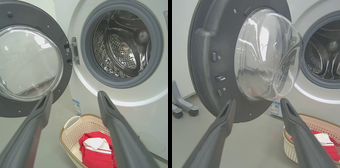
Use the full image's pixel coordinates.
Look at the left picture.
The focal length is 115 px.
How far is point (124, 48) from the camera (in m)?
0.476
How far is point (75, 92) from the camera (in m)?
0.706
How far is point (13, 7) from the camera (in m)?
0.375
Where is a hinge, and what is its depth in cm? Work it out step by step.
Location: (74, 49)
Opposite edges: (72, 37), (75, 61)
Apparent size = √((75 - 72)² + (61 - 37)²) = 24 px
Actual size ≈ 11.7 cm
Distance = focal length × actual size / apparent size = 115 × 11.7 / 24 = 56.1 cm
